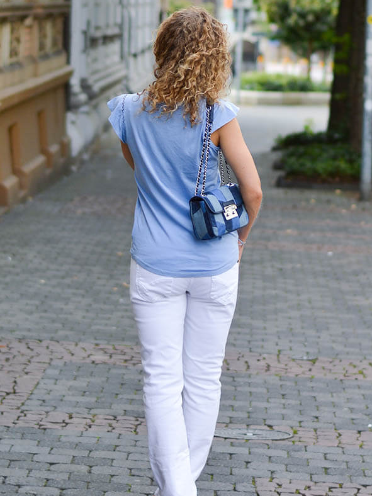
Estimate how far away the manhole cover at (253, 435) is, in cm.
551.6
